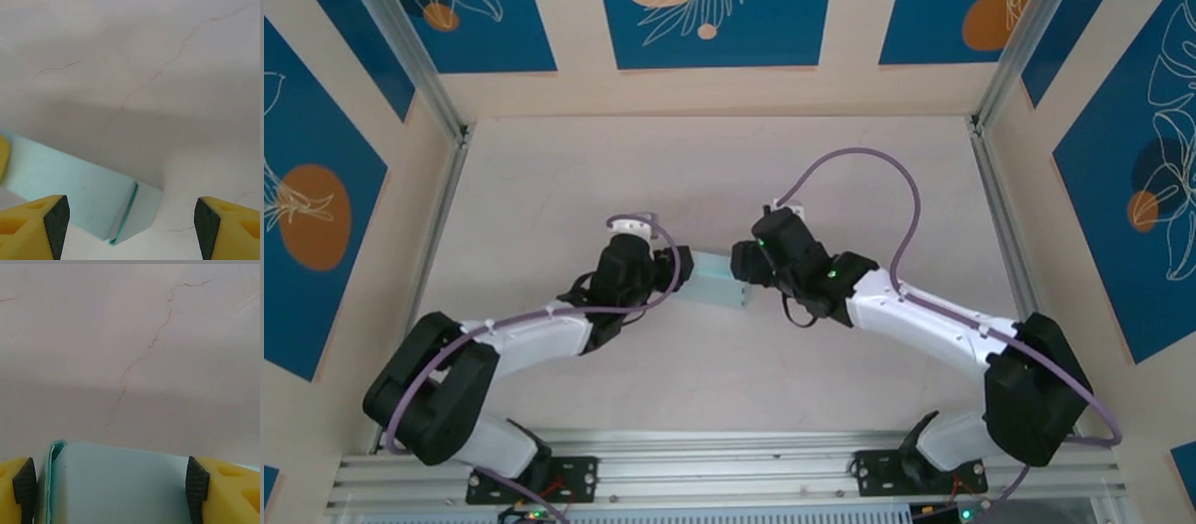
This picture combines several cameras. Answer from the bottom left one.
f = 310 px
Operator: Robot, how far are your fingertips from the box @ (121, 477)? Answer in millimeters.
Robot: 10 mm.
